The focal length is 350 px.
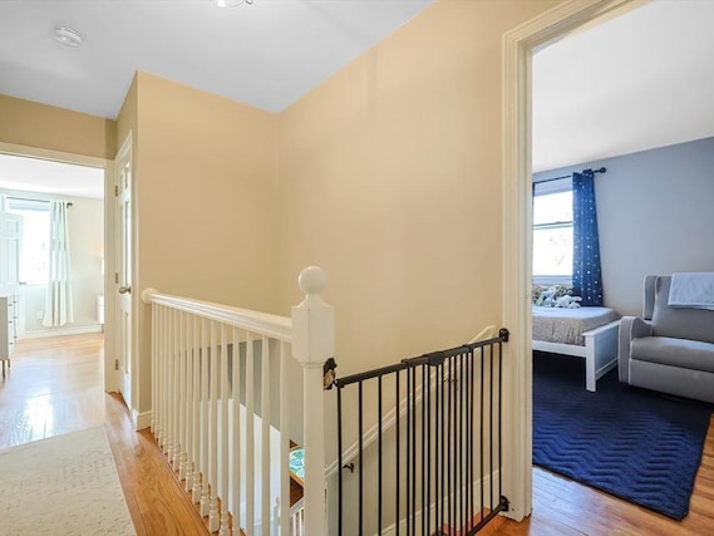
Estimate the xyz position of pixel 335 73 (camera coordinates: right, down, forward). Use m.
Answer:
(-0.15, -1.39, 2.47)

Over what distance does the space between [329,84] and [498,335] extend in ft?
6.92

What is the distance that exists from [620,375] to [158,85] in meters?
4.53

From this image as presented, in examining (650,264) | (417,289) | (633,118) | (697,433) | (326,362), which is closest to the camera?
(326,362)

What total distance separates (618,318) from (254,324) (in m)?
4.58

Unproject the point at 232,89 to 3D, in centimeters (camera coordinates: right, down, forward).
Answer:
(-97, -139, 271)

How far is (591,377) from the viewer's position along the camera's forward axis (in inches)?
122

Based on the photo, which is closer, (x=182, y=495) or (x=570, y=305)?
(x=182, y=495)

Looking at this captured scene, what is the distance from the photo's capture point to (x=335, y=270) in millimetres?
2461

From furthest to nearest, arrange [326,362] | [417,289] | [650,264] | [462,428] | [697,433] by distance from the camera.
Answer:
[650,264], [697,433], [417,289], [462,428], [326,362]

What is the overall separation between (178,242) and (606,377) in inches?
164

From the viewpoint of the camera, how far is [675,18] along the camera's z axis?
185 cm

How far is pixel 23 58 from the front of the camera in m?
2.22

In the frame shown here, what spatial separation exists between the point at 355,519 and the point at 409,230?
190cm

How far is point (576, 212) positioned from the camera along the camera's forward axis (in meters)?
4.51

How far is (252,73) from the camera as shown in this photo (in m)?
2.49

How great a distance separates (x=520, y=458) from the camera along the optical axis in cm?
143

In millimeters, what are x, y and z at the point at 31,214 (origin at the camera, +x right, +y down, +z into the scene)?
(-5181, -862, 5558)

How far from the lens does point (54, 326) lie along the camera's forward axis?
18.3ft

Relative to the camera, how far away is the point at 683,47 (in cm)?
209

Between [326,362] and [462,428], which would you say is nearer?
[326,362]

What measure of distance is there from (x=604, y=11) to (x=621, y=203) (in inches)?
148
